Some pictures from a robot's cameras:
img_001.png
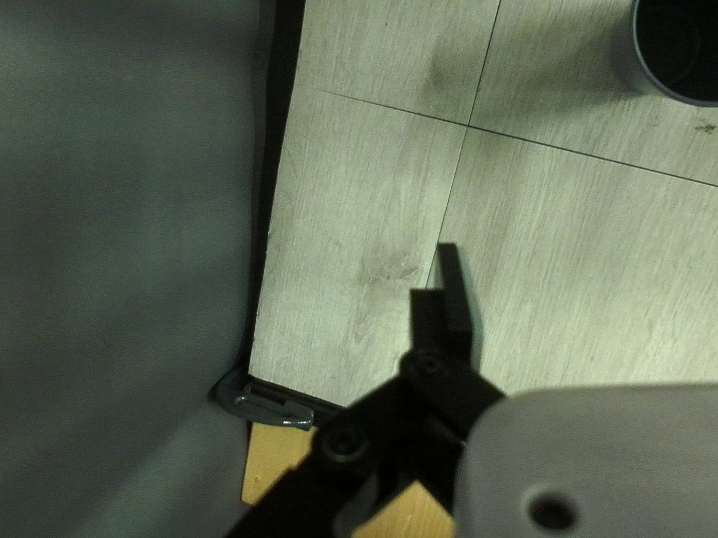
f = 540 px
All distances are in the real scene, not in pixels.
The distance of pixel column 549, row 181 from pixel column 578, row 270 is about 3.1 in.
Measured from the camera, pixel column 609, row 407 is 3.0 in away.
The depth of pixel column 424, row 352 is 4.3 in.
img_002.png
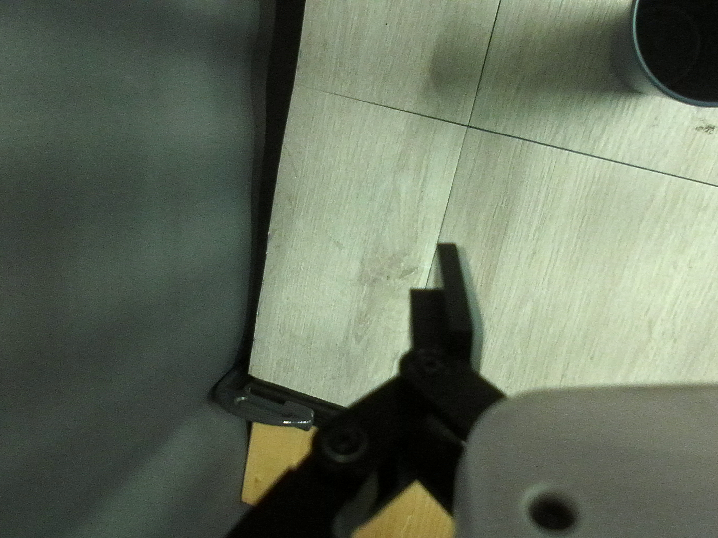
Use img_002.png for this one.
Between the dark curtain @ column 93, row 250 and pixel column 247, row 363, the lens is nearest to the dark curtain @ column 93, row 250.
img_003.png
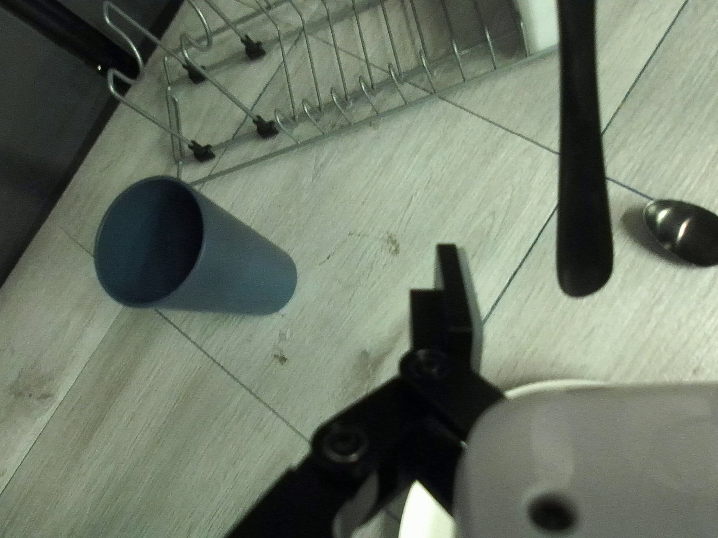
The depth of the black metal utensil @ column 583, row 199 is 6.5 in.
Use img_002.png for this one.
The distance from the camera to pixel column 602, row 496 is 2.5 in.
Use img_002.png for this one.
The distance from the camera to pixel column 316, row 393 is 21.5 in.
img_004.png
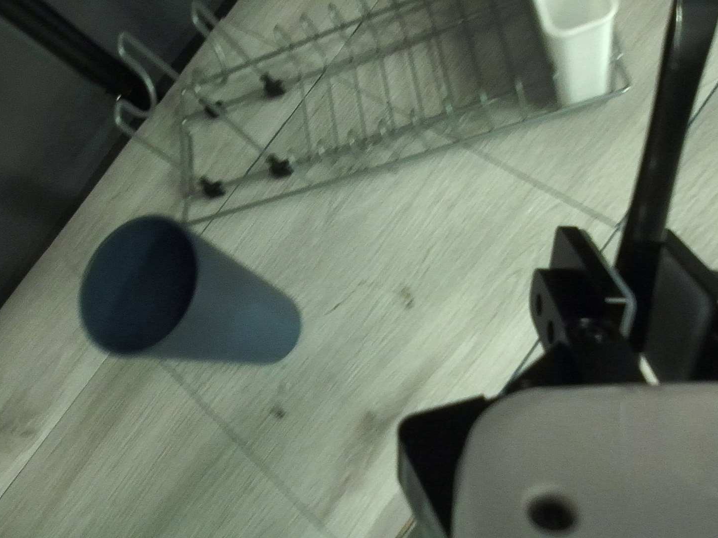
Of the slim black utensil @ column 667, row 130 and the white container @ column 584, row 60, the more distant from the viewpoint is the white container.
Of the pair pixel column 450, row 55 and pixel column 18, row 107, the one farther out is pixel column 18, row 107.
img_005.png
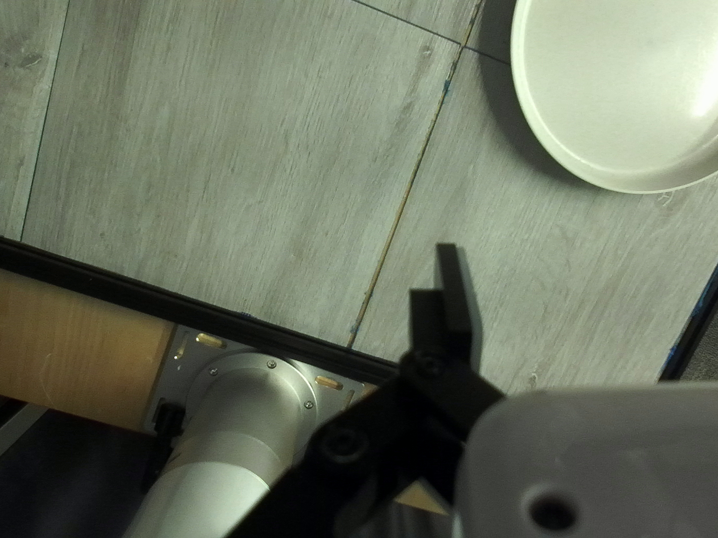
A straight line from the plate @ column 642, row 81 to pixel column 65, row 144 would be 19.6 in long.
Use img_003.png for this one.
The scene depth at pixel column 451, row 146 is 18.0 in.
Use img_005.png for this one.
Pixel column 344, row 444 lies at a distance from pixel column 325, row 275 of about 16.1 in.
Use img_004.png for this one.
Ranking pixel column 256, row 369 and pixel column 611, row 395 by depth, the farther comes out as pixel column 256, row 369.
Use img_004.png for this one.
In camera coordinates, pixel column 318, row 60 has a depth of 20.7 in.
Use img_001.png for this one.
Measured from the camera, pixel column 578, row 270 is 17.3 in away.
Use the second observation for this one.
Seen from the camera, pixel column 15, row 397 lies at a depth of 13.2 in.
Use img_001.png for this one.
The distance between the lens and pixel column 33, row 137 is 12.3 in.
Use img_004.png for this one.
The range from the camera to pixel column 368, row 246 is 17.5 in.
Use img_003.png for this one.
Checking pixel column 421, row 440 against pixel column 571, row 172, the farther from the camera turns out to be pixel column 571, row 172.
